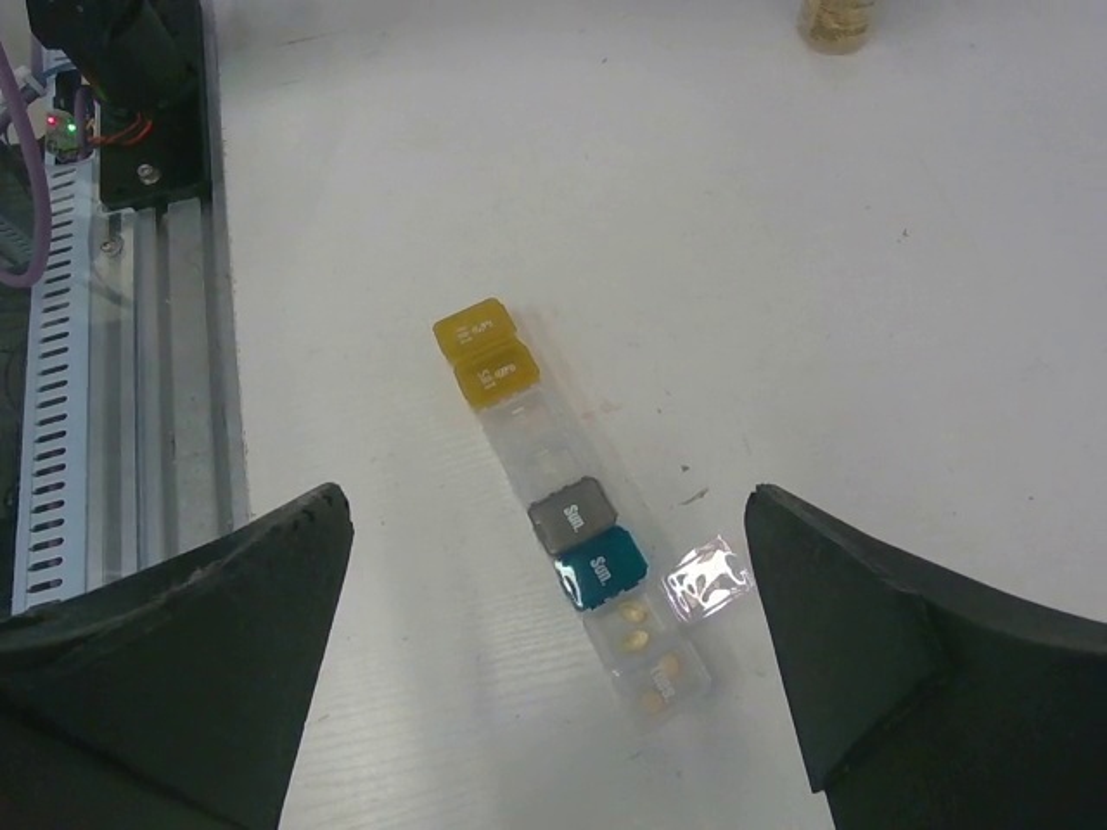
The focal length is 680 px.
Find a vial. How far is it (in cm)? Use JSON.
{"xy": [836, 26], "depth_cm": 45.1}
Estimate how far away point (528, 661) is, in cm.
32.5
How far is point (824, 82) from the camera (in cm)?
45.8
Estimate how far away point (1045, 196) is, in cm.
41.5
